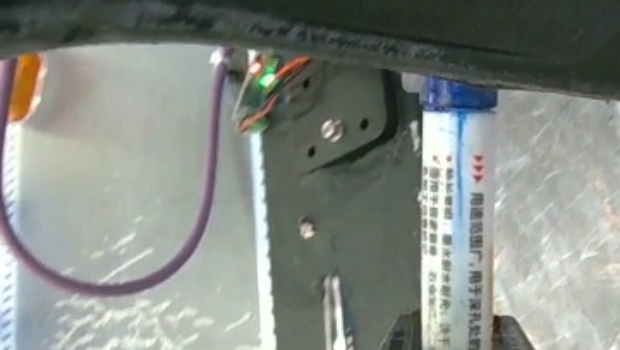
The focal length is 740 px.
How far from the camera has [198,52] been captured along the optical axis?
0.525m

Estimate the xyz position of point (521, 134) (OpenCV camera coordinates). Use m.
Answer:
(0.090, -0.018, 0.309)

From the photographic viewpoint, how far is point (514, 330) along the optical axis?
0.125 m

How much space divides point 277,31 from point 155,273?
44.7 centimetres

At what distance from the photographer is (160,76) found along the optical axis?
561 mm

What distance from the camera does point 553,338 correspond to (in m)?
0.277

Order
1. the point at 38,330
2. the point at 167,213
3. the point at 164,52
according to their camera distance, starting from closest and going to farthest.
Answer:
the point at 167,213 → the point at 164,52 → the point at 38,330

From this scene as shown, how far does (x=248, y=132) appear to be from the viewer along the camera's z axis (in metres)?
0.458

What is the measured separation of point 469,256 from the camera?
11.0cm

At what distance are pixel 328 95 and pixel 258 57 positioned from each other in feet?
0.257

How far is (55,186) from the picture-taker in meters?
0.662

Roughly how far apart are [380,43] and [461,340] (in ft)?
0.153

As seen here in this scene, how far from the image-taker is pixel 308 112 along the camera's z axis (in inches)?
16.16

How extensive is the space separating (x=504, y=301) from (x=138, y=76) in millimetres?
370

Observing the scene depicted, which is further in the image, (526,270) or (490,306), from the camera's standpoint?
(526,270)

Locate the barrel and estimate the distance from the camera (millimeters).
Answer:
[450, 280], 111 millimeters

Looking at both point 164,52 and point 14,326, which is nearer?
point 164,52

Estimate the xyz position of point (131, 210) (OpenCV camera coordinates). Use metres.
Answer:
(-0.121, 0.026, 0.557)
